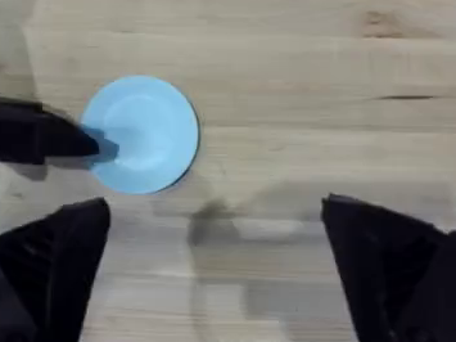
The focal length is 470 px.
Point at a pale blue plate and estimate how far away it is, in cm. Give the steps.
Pixel: (145, 130)
Edge pixels: (111, 189), (165, 81)
Span in pixels = √((165 − 111)² + (189 − 81)²) = 121 px
Actual span ≈ 11.6 cm
Distance = focal length × actual span / span in pixels = 470 × 11.6 / 121 = 45.1 cm
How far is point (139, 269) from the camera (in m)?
0.449
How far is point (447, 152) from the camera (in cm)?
44.3
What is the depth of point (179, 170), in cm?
44.6
